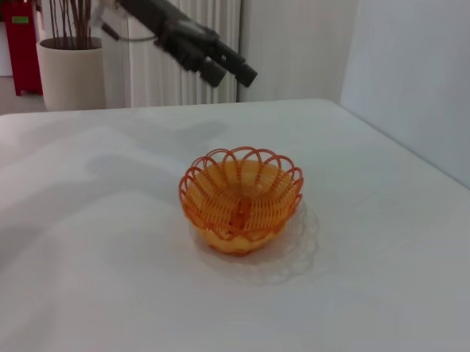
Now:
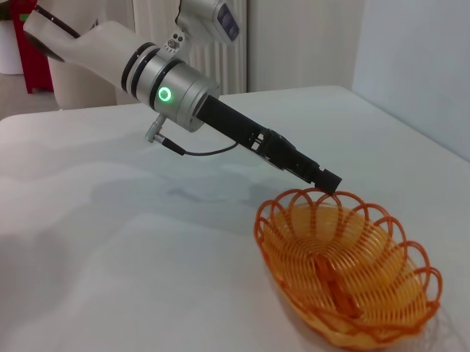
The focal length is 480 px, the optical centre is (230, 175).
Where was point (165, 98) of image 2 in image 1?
moved
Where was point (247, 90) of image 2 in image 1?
[236, 100]
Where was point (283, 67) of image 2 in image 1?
[272, 79]
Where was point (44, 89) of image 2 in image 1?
[33, 92]
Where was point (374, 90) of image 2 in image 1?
[360, 103]
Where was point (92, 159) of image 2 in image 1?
[83, 158]
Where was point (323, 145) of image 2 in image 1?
[308, 154]
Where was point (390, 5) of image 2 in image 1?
[377, 23]
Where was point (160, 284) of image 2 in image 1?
[147, 279]
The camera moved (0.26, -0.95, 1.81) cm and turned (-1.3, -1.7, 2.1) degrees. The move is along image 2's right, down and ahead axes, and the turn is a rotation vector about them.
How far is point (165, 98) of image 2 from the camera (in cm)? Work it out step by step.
Same point in image 1: it moved, so can't triangulate
Estimated depth: about 44.4 cm
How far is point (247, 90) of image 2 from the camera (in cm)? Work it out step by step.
Same point in image 1: (236, 100)
Lens distortion: small
With the camera's turn undone = (236, 100) rotated by (1.3, 1.7, -2.1) degrees = (247, 88)
Parallax in y = 88 - 90 = -2 px, too small to triangulate
Estimated depth: about 185.6 cm
